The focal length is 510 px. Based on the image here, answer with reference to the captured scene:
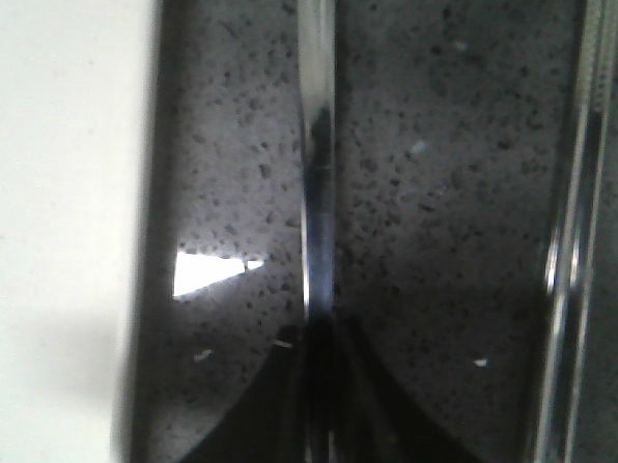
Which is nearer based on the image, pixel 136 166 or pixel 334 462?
pixel 334 462

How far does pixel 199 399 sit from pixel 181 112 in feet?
0.232

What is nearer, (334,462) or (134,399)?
(334,462)

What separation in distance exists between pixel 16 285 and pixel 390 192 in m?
0.093

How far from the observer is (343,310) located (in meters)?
0.125

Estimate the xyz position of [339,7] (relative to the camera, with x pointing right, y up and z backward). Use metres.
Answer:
(0.007, 0.051, -0.117)

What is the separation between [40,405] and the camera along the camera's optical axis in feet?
0.423

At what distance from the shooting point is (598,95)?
11.7 centimetres

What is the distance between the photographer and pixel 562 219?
12.1cm

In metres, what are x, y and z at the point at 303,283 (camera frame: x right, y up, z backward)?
(-0.001, -0.013, -0.125)

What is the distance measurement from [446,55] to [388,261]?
1.96 inches

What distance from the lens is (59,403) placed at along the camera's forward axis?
0.422ft

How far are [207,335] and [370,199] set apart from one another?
52 millimetres

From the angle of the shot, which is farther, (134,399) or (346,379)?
(134,399)

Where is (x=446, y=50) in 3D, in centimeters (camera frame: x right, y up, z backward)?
(3.2, 4.2, -11.7)

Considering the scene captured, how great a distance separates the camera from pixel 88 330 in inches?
4.96

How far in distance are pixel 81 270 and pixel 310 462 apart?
0.272 feet

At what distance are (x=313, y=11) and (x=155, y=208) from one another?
0.194ft

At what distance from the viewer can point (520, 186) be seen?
0.396 ft

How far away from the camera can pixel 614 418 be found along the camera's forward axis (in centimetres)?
12.7

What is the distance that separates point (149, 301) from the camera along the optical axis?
0.415 feet
